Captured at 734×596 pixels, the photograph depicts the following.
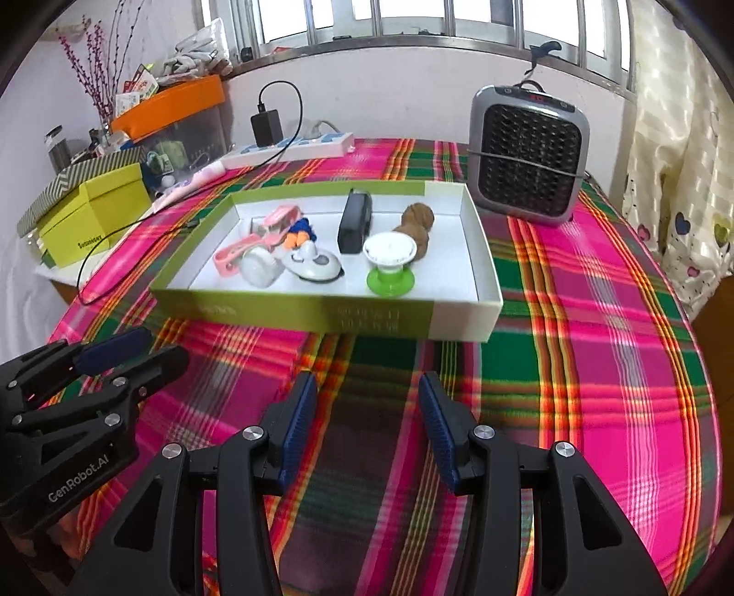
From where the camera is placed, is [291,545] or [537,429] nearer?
[291,545]

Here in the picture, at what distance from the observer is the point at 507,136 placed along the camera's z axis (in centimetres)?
19.3

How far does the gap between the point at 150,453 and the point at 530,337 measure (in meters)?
0.25

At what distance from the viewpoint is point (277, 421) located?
0.273 ft

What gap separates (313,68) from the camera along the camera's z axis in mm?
422

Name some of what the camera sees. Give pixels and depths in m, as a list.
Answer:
- white-and-green cup [390, 261]: 0.167 m
- shallow green-and-white box [321, 311]: 0.157 m
- grey fan heater [529, 153]: 0.192 m

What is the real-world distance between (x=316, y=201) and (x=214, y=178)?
0.29 metres

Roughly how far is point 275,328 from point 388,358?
75 millimetres

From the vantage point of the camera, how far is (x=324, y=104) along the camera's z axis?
0.48 m

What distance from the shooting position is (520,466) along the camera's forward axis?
6.4 cm

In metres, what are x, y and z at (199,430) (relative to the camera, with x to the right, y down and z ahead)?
(-0.098, 0.072, 0.134)

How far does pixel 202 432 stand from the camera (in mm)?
133

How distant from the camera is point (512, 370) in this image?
145 mm

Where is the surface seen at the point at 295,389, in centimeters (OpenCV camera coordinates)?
(-2.6, 3.1, 10.2)

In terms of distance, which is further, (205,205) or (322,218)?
(205,205)

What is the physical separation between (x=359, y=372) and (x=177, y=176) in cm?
60.3

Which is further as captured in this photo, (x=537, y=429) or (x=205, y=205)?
(x=205, y=205)

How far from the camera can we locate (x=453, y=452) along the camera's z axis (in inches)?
2.80
